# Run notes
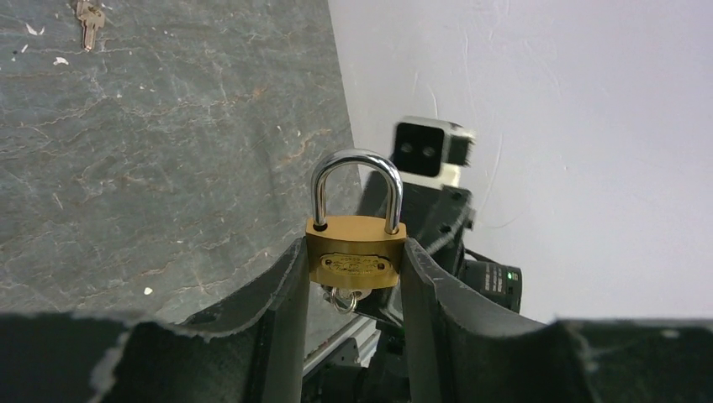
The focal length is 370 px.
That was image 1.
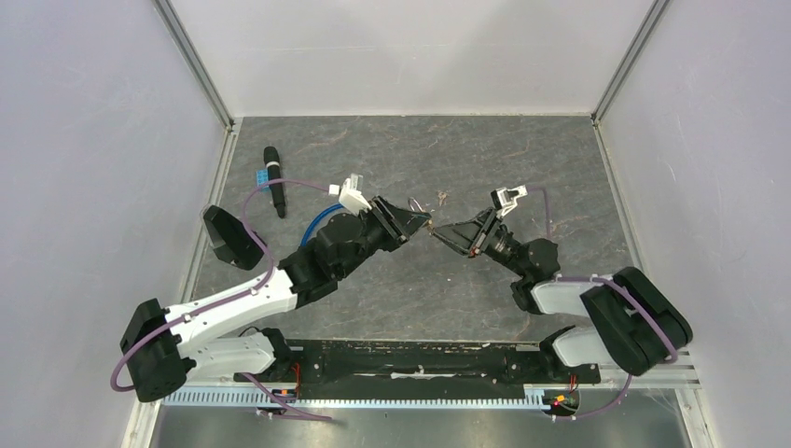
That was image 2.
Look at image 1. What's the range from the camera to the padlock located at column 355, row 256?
13.5 cm
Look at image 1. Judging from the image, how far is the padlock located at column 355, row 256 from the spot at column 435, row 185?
16.7 cm
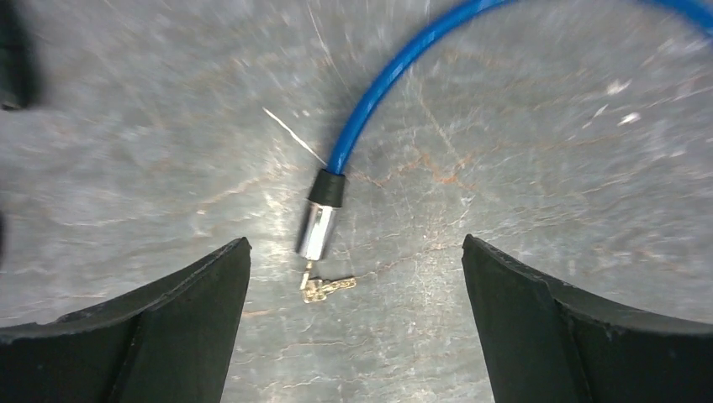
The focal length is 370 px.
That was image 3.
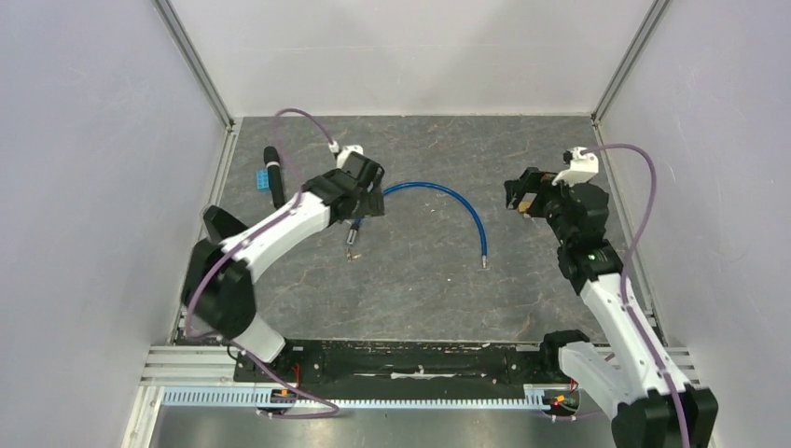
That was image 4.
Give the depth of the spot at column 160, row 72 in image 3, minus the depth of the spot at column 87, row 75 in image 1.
-6.6 cm
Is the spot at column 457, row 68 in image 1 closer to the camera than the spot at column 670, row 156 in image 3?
No
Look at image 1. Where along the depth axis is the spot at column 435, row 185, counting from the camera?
28.7 cm
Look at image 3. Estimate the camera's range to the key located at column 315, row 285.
27.2 cm
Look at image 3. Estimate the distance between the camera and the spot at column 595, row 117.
25.3 cm
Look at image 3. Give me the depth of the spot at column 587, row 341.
6.9 cm
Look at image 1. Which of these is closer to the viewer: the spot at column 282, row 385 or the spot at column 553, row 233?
The spot at column 282, row 385
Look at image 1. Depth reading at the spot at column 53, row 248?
26.6 cm
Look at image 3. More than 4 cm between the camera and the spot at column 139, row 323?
Yes
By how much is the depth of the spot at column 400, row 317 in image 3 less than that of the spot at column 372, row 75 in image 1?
47.0 cm
